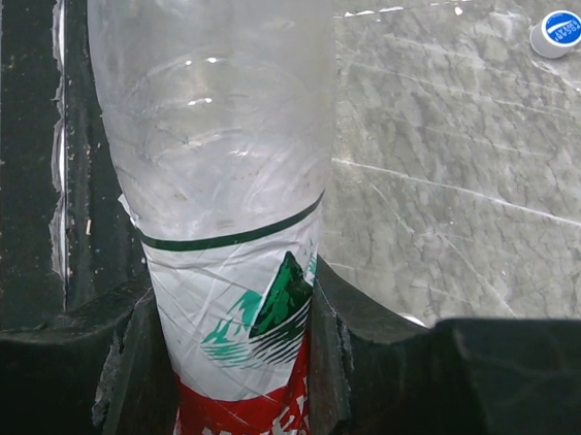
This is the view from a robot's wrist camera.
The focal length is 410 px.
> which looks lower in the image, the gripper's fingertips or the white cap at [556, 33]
In the image, the gripper's fingertips appear lower than the white cap at [556, 33].
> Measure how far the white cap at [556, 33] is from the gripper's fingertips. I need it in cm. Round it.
The white cap at [556, 33] lies roughly 29 cm from the fingertips.
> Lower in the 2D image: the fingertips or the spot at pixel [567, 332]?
In the 2D image, the spot at pixel [567, 332] appears lower than the fingertips.
